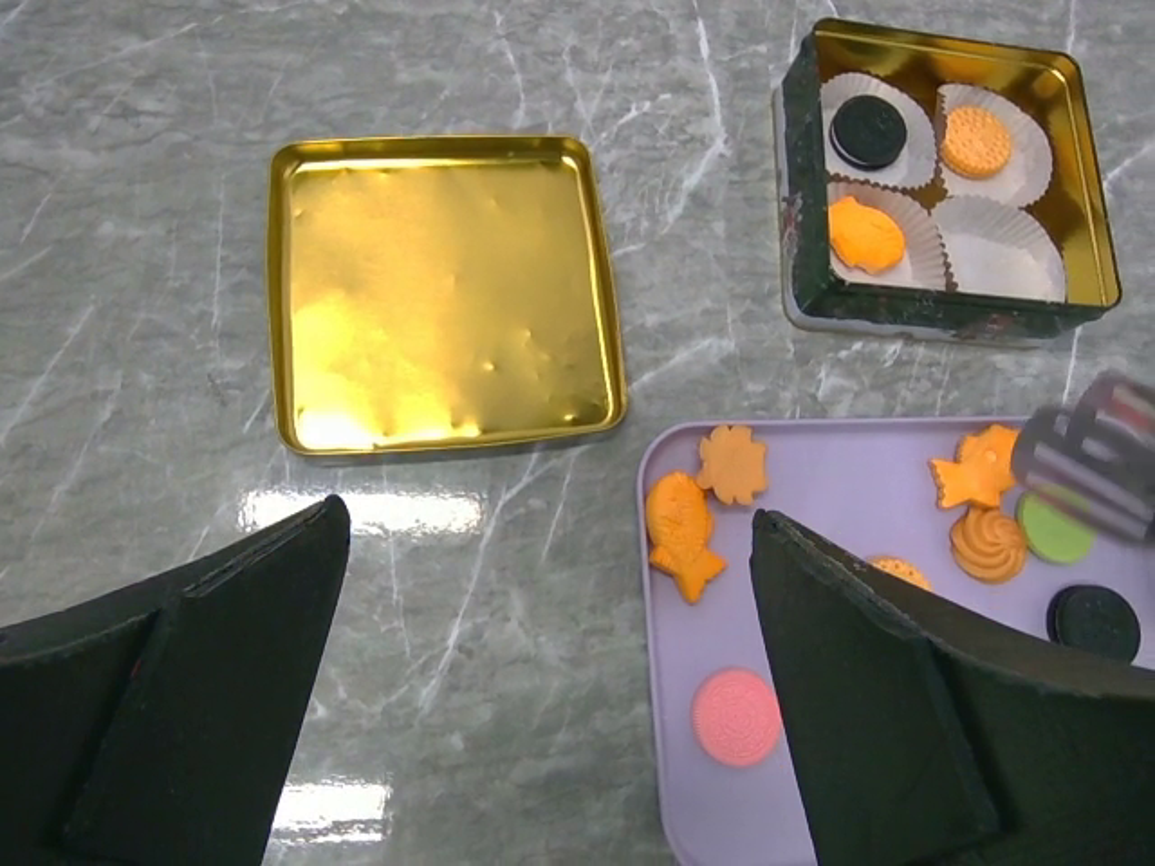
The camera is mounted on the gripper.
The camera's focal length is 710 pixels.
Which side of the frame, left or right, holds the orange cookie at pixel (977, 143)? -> Right
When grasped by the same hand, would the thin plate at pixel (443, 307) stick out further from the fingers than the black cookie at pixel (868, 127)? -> Yes
